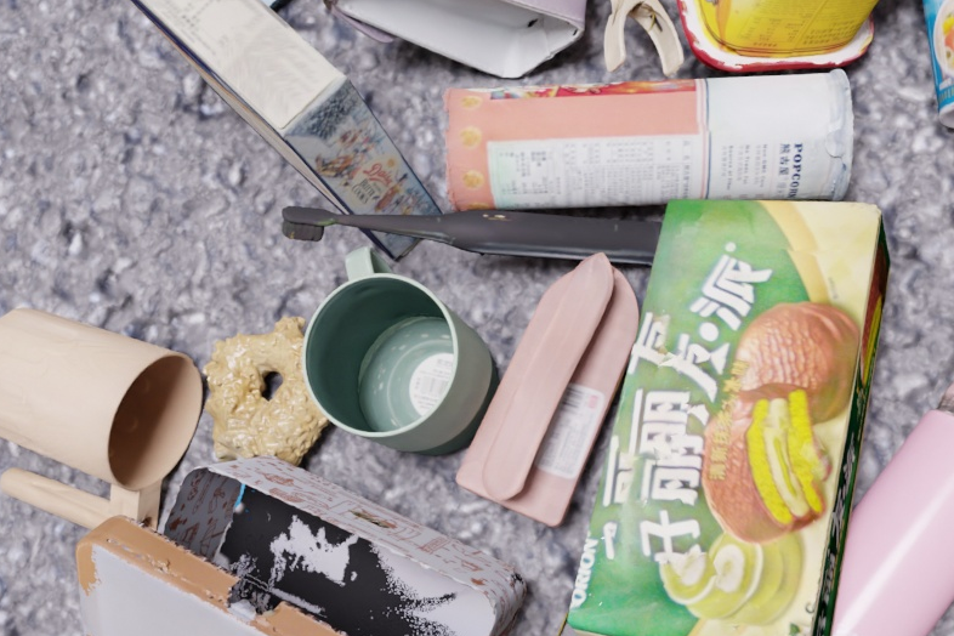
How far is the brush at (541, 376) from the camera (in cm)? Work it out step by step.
Edges: (610, 262), (505, 507)
Real size across the line of sight ~ 14.5 cm
Apparent size = sqrt((610 - 505)**2 + (507 - 262)**2) = 267 px
Focal length ~ 1110 px
Depth = focal length * real size / apparent size = 1110 * 14.5 / 267 = 60.3 cm
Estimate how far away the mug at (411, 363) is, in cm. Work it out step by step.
Edges: (313, 314), (485, 412)
Real size across the line of sight ~ 10.8 cm
Apparent size = sqrt((485 - 313)**2 + (412 - 314)**2) = 198 px
Depth = focal length * real size / apparent size = 1110 * 10.8 / 198 = 60.5 cm
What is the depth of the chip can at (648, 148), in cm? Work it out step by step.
Edges: (446, 151), (852, 133)
Real size across the line of sight ~ 22.3 cm
Apparent size = sqrt((852 - 446)**2 + (151 - 133)**2) = 406 px
Depth = focal length * real size / apparent size = 1110 * 22.3 / 406 = 61.0 cm
